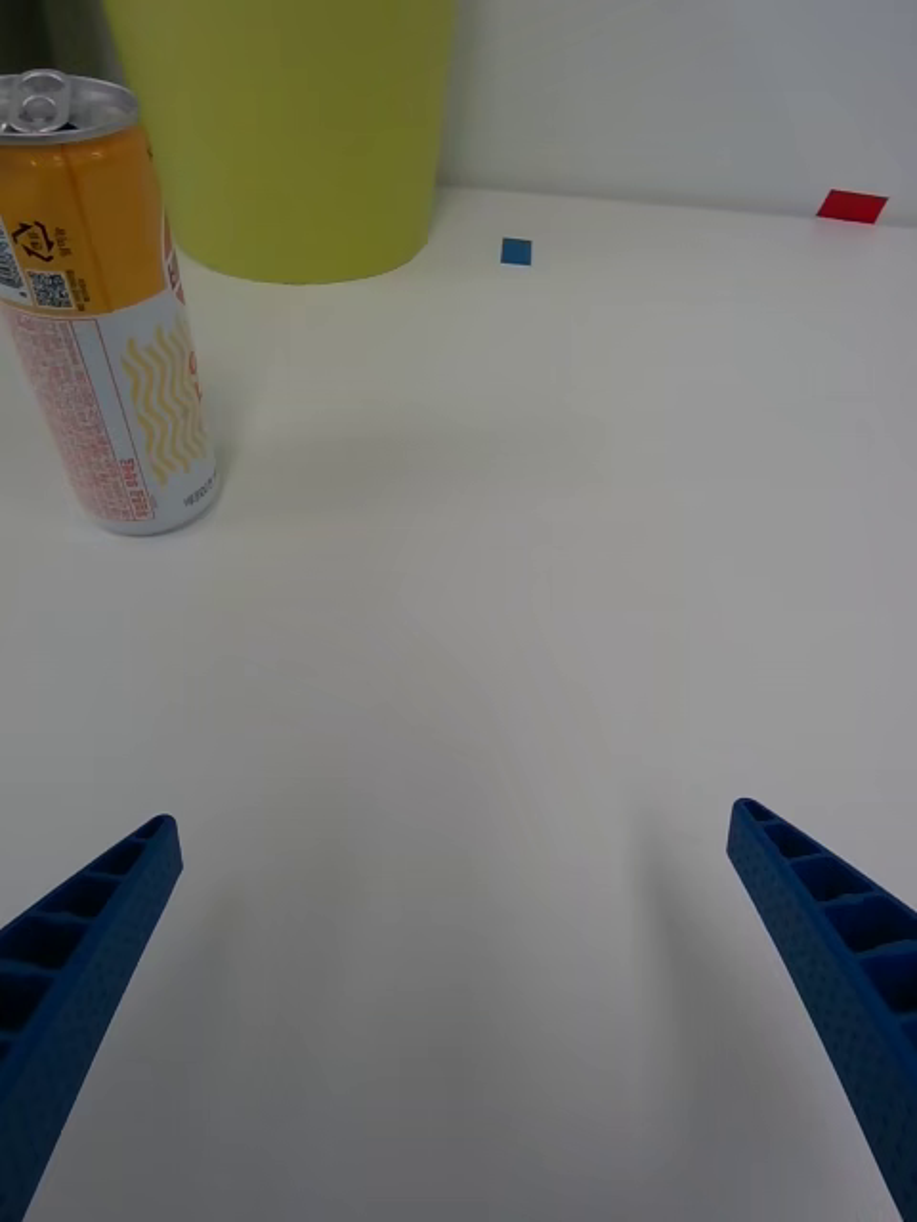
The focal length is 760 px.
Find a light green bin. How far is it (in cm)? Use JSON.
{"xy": [287, 134], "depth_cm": 36.0}
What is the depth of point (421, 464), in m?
0.316
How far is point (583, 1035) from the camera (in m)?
0.176
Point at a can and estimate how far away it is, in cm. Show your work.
Location: (104, 317)
Edge pixels: (47, 71), (138, 535)
Size in the image = sqrt((138 - 47)^2 + (535 - 71)^2) = 473 px
Actual size: about 13.8 cm
Depth = focal length * actual size / size in the image = 760 * 13.8 / 473 = 22.2 cm
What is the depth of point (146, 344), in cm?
22.3
